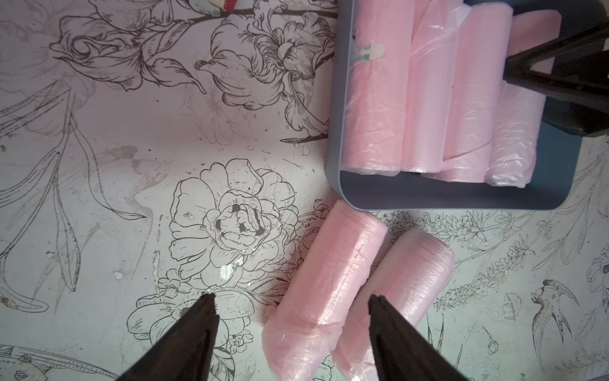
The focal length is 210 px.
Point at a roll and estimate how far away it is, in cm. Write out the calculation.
Pixel: (303, 328)
Edges: (293, 279), (348, 310)
Span in pixels = √((348 − 293)² + (310 − 279)²) = 63 px
Actual span ≈ 4.9 cm
Depth = focal length × actual span ÷ span in pixels = 210 × 4.9 ÷ 63 = 16.3 cm
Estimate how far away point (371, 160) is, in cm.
15.2
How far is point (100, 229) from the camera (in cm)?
15.8
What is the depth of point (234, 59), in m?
0.164
